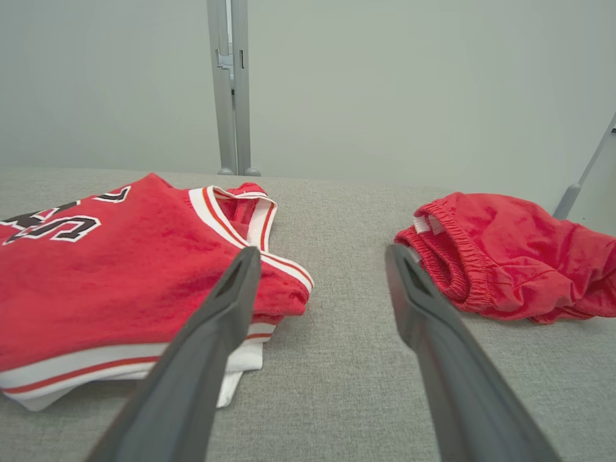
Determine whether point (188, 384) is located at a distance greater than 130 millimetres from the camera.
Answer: no
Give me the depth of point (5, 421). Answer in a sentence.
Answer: The depth is 167 millimetres.
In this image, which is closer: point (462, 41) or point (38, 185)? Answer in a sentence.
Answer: Pretty sure it's point (38, 185).
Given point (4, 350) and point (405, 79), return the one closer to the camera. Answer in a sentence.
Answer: Point (4, 350) is nearer.
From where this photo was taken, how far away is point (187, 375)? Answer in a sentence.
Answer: It's 64 millimetres away.
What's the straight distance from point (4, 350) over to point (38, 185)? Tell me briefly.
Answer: Around 313 millimetres.
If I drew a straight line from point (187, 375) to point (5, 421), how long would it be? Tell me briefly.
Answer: ~193 millimetres
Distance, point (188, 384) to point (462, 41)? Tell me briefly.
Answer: roughly 730 millimetres
